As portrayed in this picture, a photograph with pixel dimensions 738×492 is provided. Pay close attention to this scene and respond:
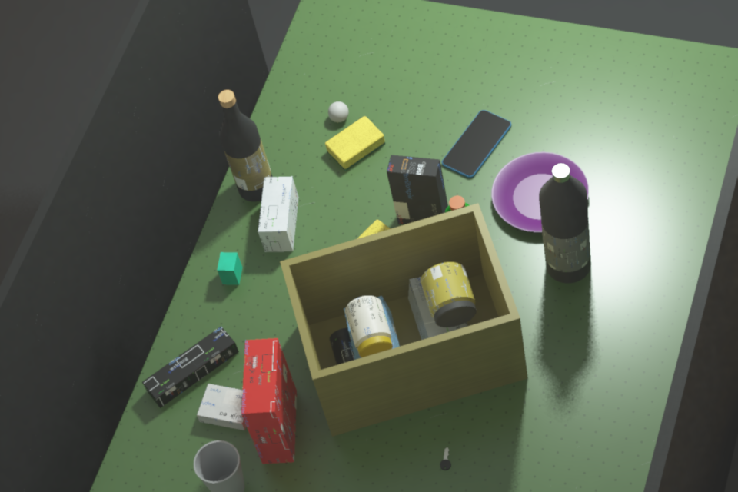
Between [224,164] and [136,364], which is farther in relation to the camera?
[224,164]

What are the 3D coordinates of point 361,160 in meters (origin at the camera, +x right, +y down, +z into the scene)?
(-0.015, -0.175, 3.603)

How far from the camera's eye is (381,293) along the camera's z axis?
337.5 cm

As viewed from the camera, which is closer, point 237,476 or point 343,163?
point 237,476

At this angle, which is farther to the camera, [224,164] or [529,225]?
[224,164]

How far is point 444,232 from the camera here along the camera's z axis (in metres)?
3.264

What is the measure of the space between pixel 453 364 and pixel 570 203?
1.178 ft

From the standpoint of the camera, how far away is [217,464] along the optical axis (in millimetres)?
3218

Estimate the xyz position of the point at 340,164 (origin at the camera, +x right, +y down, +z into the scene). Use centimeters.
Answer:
(-5.7, -16.6, 359.5)

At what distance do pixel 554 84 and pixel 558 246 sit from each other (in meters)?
0.498

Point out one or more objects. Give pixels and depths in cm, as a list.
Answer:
- box [278, 214]: 346.8 cm

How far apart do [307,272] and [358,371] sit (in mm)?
250

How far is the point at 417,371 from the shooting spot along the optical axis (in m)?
3.153

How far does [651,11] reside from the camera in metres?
4.784

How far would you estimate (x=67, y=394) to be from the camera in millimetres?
3509

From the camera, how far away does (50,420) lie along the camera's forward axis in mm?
3457

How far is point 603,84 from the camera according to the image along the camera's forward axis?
362.5 centimetres

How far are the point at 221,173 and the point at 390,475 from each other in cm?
111.8
